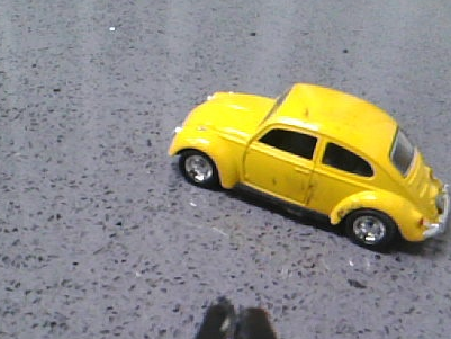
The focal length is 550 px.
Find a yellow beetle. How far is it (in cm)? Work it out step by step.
Pixel: (314, 164)
Opposite edges: (192, 110), (449, 204)
Span in pixels = √((449 − 192)² + (204 − 110)²) = 274 px
Physical span ≈ 10.6 cm
Depth = focal length × physical span / span in pixels = 550 × 10.6 / 274 = 21.3 cm
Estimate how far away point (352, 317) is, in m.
0.178
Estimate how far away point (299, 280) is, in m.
0.187
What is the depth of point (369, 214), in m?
0.197
